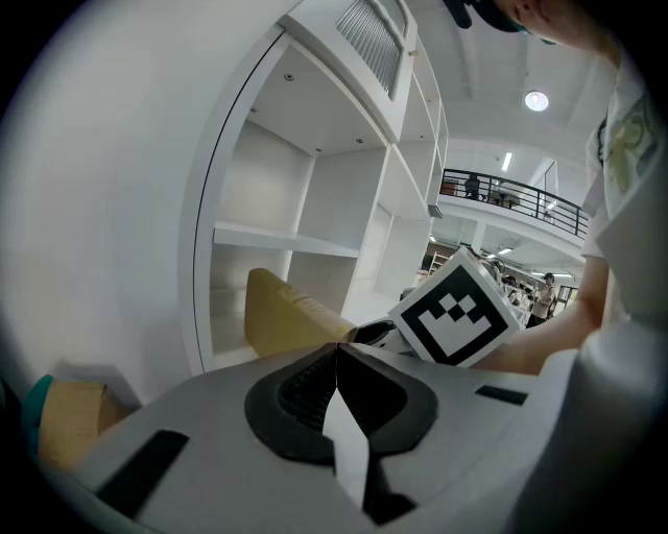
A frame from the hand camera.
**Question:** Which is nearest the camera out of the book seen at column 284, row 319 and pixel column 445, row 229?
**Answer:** book seen at column 284, row 319

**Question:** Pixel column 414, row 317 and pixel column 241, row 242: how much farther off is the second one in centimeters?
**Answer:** 5.2

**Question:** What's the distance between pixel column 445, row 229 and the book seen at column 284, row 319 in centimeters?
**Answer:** 513.4

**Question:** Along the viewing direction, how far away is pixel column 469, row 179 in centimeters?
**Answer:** 338.3

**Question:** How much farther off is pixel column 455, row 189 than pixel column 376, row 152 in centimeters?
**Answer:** 333.0

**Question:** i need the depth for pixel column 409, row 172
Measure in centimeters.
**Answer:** 39.1

